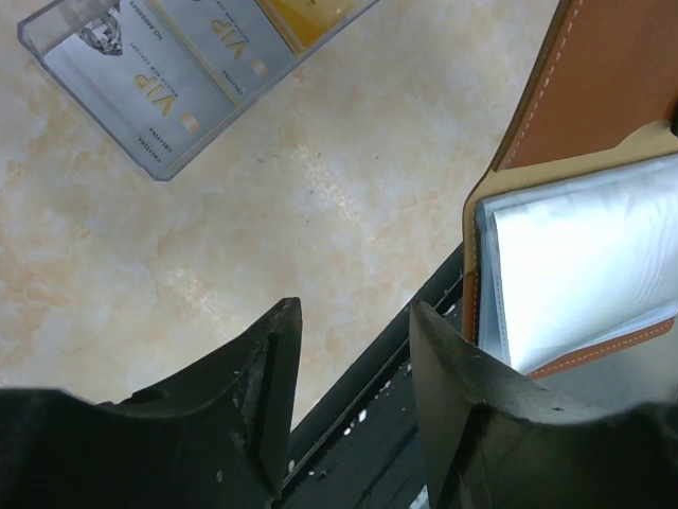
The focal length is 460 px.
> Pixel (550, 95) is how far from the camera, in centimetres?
10.4
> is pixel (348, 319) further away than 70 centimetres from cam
no
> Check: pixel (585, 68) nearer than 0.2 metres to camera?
yes
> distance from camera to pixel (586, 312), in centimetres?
15.6
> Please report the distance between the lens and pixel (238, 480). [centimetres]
7.1
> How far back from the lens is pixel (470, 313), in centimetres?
15.2
